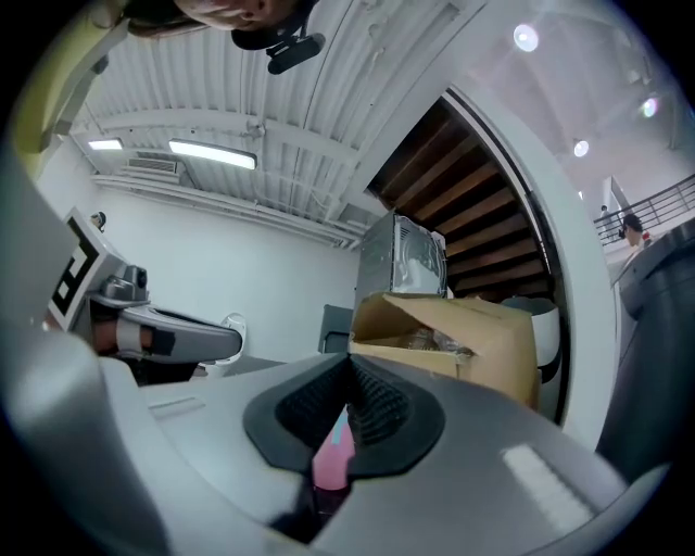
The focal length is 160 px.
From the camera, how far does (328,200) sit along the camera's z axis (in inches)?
91.18

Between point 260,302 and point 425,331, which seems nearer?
point 425,331

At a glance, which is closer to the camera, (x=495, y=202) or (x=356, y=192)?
(x=495, y=202)

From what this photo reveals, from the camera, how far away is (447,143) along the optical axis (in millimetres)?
1063

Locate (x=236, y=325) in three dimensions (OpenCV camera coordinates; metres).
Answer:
(-1.631, 0.734, 2.048)

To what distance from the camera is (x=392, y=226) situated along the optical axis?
1074 mm

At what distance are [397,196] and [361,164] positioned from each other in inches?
23.63

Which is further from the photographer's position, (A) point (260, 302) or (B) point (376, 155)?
(A) point (260, 302)

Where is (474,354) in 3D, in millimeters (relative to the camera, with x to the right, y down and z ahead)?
(192, 123, 201)

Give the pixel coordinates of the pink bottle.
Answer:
(332, 462)

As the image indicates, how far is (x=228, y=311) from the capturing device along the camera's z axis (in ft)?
6.840

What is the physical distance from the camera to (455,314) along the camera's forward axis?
340 mm

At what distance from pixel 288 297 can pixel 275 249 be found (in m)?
0.825

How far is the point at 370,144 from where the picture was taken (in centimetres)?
123.2

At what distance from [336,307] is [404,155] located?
219.7 centimetres

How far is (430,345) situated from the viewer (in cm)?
59.7

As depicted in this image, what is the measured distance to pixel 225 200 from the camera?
1.958m

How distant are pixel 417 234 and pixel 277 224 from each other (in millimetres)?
2206
